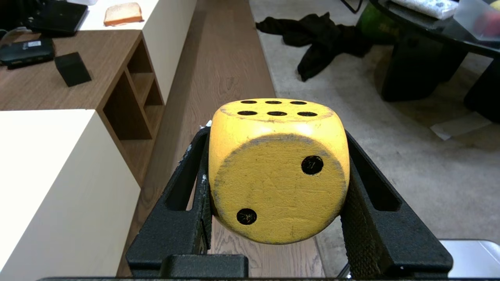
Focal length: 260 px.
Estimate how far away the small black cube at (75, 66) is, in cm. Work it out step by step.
Actual size ≈ 4.7 cm
Opposite edges: (61, 74), (83, 63)
Apparent size = sqrt((83 - 61)^2 + (74 - 63)^2) = 25 px
Depth = focal length * actual size / apparent size = 260 * 4.7 / 25 = 48.9 cm
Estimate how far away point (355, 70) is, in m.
1.300
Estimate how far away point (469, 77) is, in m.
1.229
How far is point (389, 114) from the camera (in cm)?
107.3
